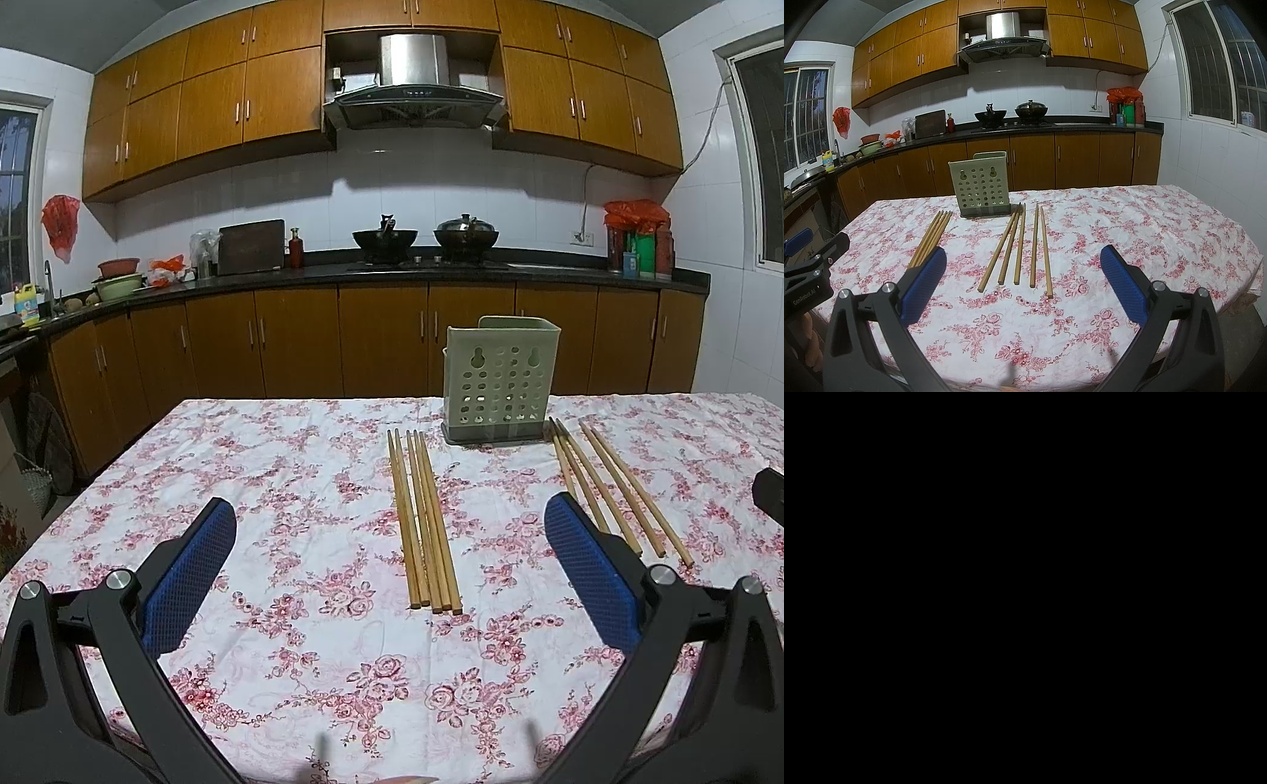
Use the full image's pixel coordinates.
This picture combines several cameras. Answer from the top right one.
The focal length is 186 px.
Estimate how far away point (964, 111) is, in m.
1.930
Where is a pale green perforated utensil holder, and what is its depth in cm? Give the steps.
Position in the image: (982, 189)
Endpoints: (953, 186), (1008, 182)
Apparent size = sqrt((1008 - 953)^2 + (186 - 182)^2) = 55 px
Physical size ≈ 13.3 cm
Distance = focal length * physical size / apparent size = 186 * 13.3 / 55 = 45.0 cm
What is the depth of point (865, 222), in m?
0.436
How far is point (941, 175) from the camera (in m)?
1.637
